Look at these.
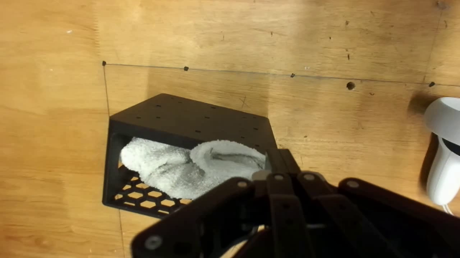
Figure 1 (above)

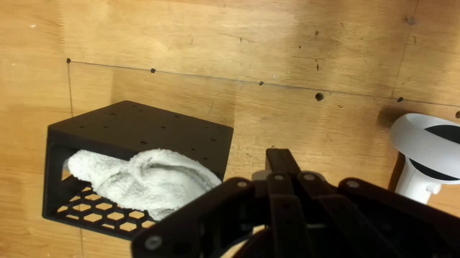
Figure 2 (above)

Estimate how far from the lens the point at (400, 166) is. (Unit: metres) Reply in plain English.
The camera sees the point at (400, 166) at a depth of 0.320 m.
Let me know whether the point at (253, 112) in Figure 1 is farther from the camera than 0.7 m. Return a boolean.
false
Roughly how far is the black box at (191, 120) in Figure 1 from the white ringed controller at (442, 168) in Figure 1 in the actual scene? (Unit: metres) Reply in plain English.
Straight-line distance, the black box at (191, 120) in Figure 1 to the white ringed controller at (442, 168) in Figure 1: 0.290 m.
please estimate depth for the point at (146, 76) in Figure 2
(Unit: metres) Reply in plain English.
Looking through the camera, the point at (146, 76) in Figure 2 is about 0.311 m away.
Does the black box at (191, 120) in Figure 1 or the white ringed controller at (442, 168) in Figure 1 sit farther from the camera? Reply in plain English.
Of the black box at (191, 120) in Figure 1 and the white ringed controller at (442, 168) in Figure 1, the one with the larger depth is the white ringed controller.
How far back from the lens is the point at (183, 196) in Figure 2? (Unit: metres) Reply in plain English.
The point at (183, 196) in Figure 2 has a depth from the camera of 0.188 m.
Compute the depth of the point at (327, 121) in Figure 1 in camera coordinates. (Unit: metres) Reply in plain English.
The point at (327, 121) in Figure 1 has a depth from the camera of 0.324 m.
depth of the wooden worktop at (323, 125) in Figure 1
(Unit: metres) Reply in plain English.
The estimated depth of the wooden worktop at (323, 125) in Figure 1 from the camera is 0.326 m.
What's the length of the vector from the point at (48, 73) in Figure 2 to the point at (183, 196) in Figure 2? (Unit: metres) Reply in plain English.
The point at (48, 73) in Figure 2 and the point at (183, 196) in Figure 2 are 0.255 m apart.
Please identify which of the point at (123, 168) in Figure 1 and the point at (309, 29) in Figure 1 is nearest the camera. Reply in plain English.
Checking the point at (123, 168) in Figure 1 against the point at (309, 29) in Figure 1, the one with less depth is the point at (123, 168) in Figure 1.
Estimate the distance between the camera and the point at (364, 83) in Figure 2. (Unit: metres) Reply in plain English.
The z-distance from the camera to the point at (364, 83) in Figure 2 is 0.298 m.
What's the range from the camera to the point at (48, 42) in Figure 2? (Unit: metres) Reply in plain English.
The point at (48, 42) in Figure 2 lies at roughly 0.308 m from the camera.
